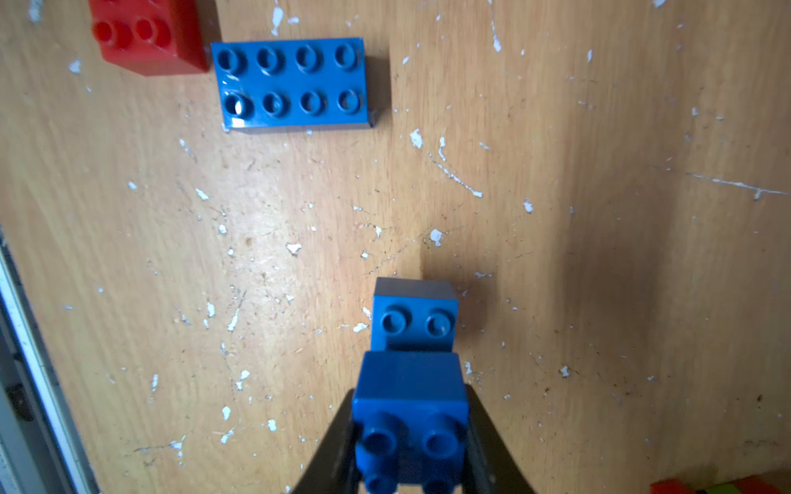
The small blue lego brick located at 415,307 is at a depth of 0.10 m.
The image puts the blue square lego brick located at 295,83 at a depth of 0.12 m.
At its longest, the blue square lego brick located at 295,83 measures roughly 0.06 m.
